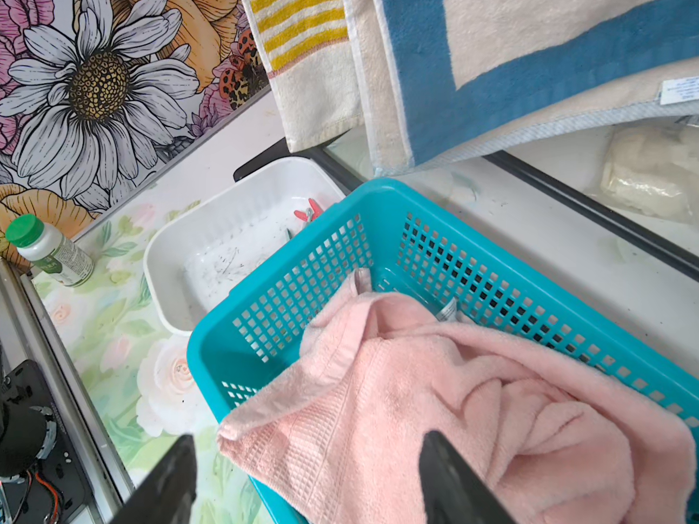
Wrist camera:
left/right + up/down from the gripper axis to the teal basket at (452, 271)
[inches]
5.5 to the right and 3.8 down
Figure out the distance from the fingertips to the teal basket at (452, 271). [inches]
11.7
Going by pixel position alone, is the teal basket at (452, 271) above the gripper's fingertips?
yes
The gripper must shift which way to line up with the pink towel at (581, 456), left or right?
right
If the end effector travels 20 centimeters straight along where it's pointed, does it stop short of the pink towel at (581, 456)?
no
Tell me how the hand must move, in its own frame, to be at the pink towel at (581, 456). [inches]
7.2 to the right, 5.6 down and 3.8 forward
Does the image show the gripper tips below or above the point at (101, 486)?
above
